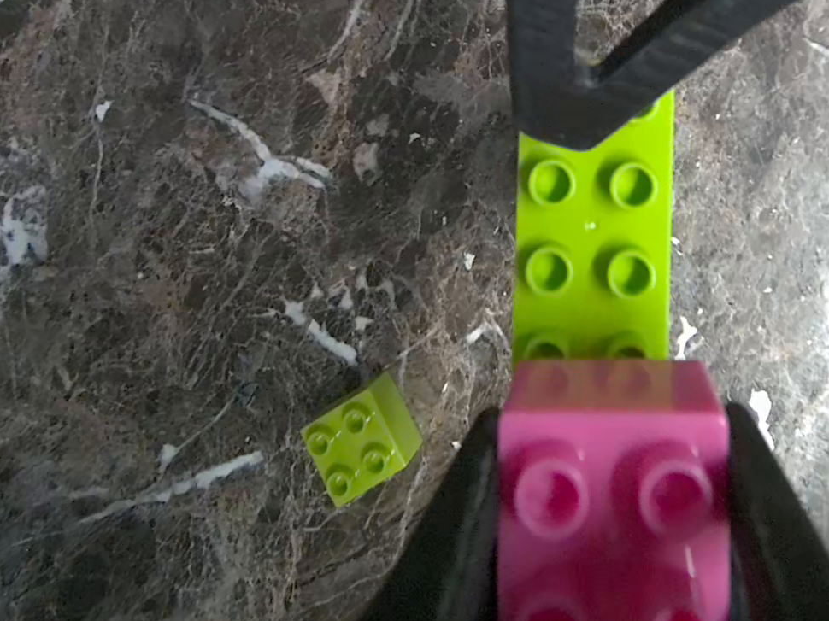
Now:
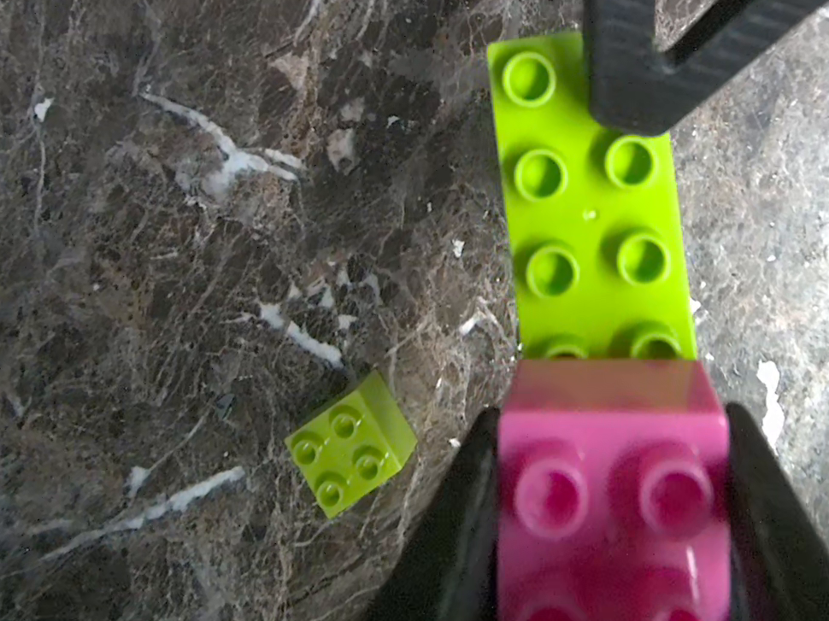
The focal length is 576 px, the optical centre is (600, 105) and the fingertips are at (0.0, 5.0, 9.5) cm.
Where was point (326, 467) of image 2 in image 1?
[337, 459]
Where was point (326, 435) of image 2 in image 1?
[338, 428]
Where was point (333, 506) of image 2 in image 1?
[342, 496]
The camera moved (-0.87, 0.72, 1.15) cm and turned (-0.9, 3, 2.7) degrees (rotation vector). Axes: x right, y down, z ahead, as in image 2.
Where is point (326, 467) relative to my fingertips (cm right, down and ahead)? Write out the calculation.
Same point in image 1: (337, 459)
Lens distortion: small
With the camera's turn undone = (337, 459) rotated by (0.9, -3, -2.7) degrees = (320, 468)
Parallax in x = 320 − 326 = -6 px, too small to triangulate
Depth ≈ 20.6 cm
Right of the camera ≈ -9.8 cm
Down from the camera ≈ 12.2 cm
Offset = (right, down, depth) − fingertips = (-9.8, 12.2, 20.6) − (0.0, 5.0, 9.5) = (-9.8, 7.2, 11.1) cm
Between the fingers? no
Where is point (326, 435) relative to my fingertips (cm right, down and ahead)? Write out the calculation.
Same point in image 1: (338, 428)
Lens distortion: small
With the camera's turn undone = (338, 428) rotated by (0.9, -3, -2.7) degrees = (319, 437)
Parallax in x = 319 − 326 = -7 px, too small to triangulate
Depth ≈ 20.7 cm
Right of the camera ≈ -9.8 cm
Down from the camera ≈ 11.1 cm
Offset = (right, down, depth) − fingertips = (-9.8, 11.1, 20.7) − (0.0, 5.0, 9.5) = (-9.8, 6.1, 11.2) cm
Between the fingers? no
